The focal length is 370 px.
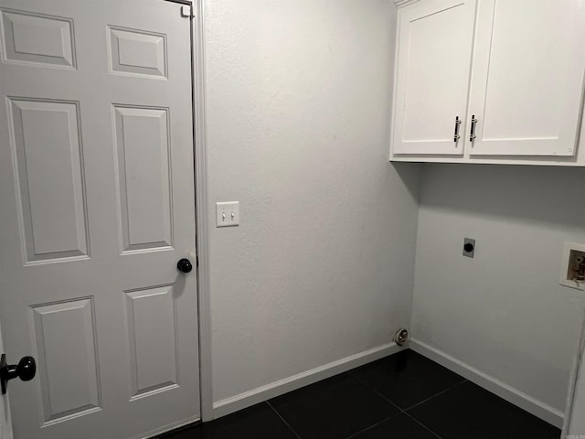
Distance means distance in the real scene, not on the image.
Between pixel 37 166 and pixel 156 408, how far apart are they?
47.3 inches

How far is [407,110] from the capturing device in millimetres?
2129

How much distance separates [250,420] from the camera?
6.29ft

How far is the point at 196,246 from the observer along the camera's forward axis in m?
1.74

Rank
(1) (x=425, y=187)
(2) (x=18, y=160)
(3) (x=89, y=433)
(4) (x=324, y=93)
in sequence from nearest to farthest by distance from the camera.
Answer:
(2) (x=18, y=160) → (3) (x=89, y=433) → (4) (x=324, y=93) → (1) (x=425, y=187)

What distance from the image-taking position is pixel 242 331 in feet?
6.35

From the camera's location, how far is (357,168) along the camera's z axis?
2158 millimetres

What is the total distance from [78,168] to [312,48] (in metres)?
1.23

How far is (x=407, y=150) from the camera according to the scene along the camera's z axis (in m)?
2.15

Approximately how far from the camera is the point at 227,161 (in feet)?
5.70

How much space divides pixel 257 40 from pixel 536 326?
2004mm

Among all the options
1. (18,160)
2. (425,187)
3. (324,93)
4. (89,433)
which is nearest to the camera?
(18,160)

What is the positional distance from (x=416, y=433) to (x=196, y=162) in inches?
66.3

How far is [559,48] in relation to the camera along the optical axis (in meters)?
1.49

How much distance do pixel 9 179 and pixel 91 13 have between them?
2.22 feet

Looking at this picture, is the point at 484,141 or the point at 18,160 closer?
the point at 18,160

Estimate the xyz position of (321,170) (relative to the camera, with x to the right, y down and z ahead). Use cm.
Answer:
(16, -27, 203)

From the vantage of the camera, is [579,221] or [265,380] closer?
[579,221]

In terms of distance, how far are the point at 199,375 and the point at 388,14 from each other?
86.8 inches

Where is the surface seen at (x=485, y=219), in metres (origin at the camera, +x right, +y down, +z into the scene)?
(1.10, 0.00, 2.11)

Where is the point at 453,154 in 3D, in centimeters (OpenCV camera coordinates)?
(83, -34, 191)

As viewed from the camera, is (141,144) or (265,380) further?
(265,380)

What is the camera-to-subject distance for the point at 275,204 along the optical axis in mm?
1913
